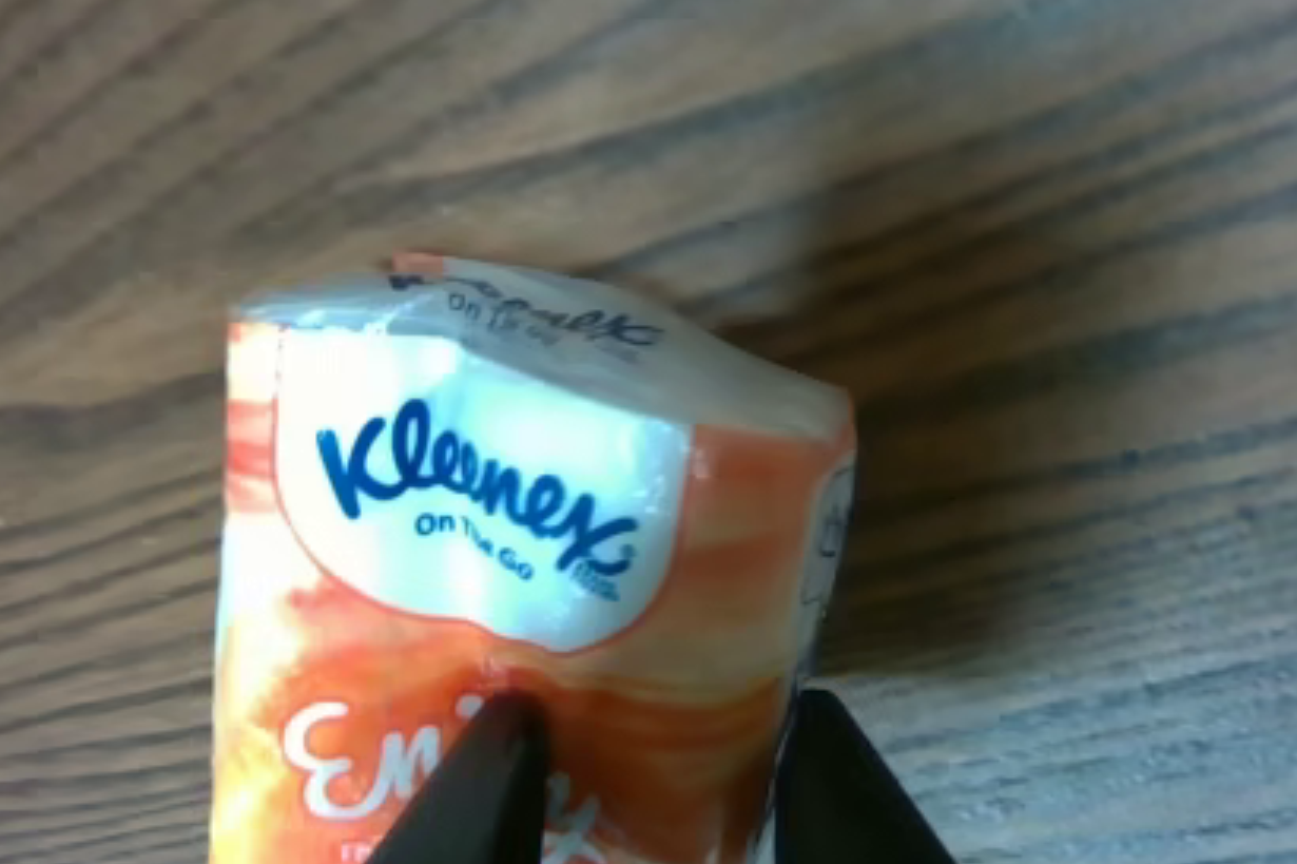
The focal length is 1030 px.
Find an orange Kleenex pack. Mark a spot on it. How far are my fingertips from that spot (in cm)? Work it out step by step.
Where the fingertips would meet: at (637, 752), depth ≈ 9.5 cm
Orange Kleenex pack: at (542, 479), depth ≈ 8.1 cm
Forward = object depth - fingertip depth = 8.1 - 9.5 = -1.4 cm
Right of the fingertips ≈ -0.7 cm
Down from the fingertips ≈ -2.7 cm
Total distance = sqrt(forward^2 + right^2 + down^2) = sqrt((-1.4)^2 + (-0.7)^2 + (-2.7)^2) = 3.1 cm
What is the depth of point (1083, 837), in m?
0.103
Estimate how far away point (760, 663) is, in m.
0.083
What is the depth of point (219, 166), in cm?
11.1
